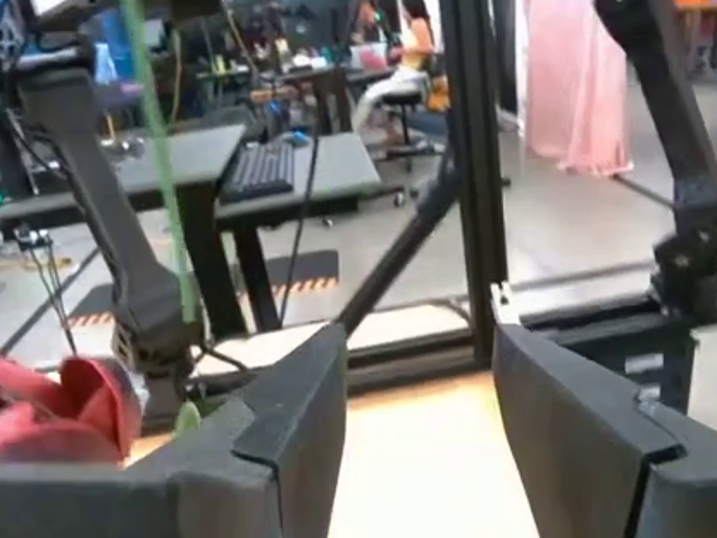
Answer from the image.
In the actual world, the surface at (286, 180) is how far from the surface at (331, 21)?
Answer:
2.6m.
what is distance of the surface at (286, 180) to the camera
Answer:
1.2m.
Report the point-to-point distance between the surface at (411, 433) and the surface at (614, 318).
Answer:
0.3m.
